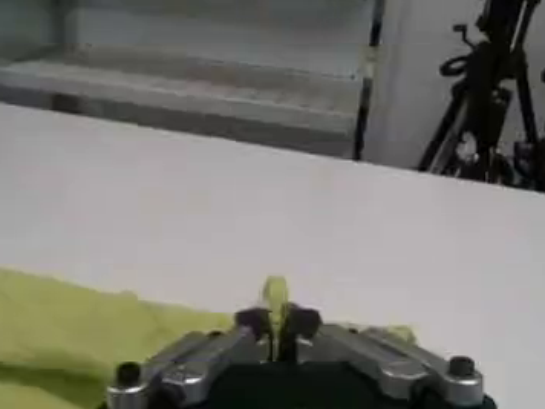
<question>depth from camera for the surface at (531, 346)
Round it. Say it as you would aloud.</question>
<answer>thirty centimetres</answer>
<question>Tell me how far into the scene the surface at (236, 94) sits, measured from the camera. Round it. Say it as you would aloud.</question>
<answer>one hundred fifteen centimetres</answer>
<question>What depth would a depth sensor at the camera report for the surface at (179, 270)? Round it. Say it as you would aloud.</question>
<answer>thirty-five centimetres</answer>
<question>Estimate how far the surface at (478, 351) lies from the surface at (161, 267) in the physical scene. Round it. Say it as you would aloud.</question>
<answer>twenty-one centimetres</answer>
<question>What's the distance between the surface at (236, 94) and the surface at (179, 270)? Round it. Say it as you would aloud.</question>
<answer>eighty-six centimetres</answer>
<question>Estimate how far from the lens the surface at (43, 388) is. Round it. Say it as you would aloud.</question>
<answer>twenty-four centimetres</answer>
<question>Compare the surface at (478, 351) with the surface at (161, 267): which one is closer to the camera?</question>
<answer>the surface at (478, 351)</answer>
<question>The surface at (43, 388) from the surface at (334, 319), distance? Round it. Say it as you would aloud.</question>
<answer>sixteen centimetres</answer>
